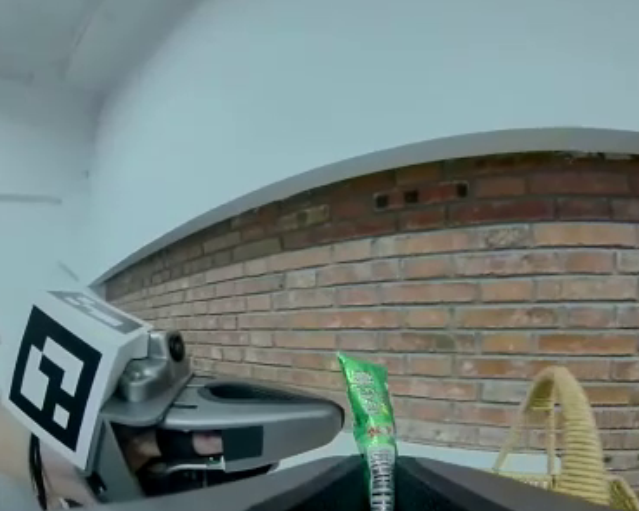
Depth of the packet at (371, 442) from the viewer?
around 3.5 in
Give the depth of the surface at (485, 165) relative to the camera.
around 20.8 in
Depth estimate for the surface at (227, 158), please.
around 31.2 in
